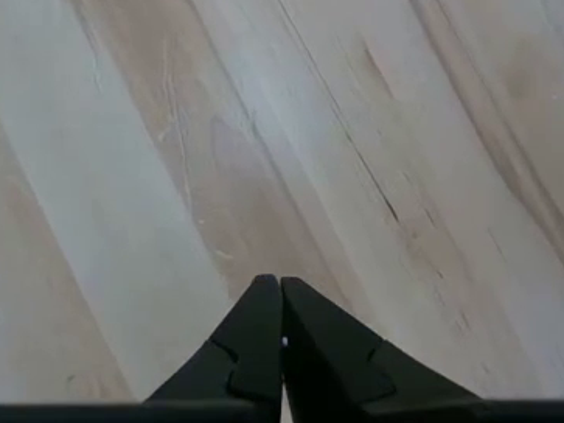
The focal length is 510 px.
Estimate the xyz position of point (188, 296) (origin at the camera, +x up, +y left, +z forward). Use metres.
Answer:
(-0.029, 0.032, 0.170)

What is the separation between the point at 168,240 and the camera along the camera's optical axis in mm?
170

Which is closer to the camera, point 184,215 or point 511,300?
point 184,215

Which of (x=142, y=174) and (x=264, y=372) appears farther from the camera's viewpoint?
(x=142, y=174)

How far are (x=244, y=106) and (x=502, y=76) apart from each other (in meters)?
0.10

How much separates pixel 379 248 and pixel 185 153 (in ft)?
0.25

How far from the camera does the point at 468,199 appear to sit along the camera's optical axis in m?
0.20

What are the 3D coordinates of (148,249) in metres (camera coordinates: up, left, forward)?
(-0.013, 0.046, 0.168)

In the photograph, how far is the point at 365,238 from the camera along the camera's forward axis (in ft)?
0.61

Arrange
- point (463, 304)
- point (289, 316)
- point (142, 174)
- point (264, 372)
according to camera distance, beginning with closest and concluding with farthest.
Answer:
point (264, 372) → point (289, 316) → point (142, 174) → point (463, 304)

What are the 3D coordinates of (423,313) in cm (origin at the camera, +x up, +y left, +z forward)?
(-3.7, -5.0, 18.8)

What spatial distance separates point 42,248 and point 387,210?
4.80 inches

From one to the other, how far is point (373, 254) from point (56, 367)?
116mm

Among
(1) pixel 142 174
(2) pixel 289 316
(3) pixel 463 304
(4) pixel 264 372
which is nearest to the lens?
(4) pixel 264 372

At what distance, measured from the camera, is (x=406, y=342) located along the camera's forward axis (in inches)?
7.29

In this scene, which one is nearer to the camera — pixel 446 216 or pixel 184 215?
pixel 184 215

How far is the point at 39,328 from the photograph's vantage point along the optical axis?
0.519ft

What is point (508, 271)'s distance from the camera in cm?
19.7

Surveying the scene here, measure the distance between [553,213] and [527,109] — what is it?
4.1 cm

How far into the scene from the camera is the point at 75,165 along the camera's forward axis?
0.17 m

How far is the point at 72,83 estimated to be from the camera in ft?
0.55

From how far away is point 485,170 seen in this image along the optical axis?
19.9 cm
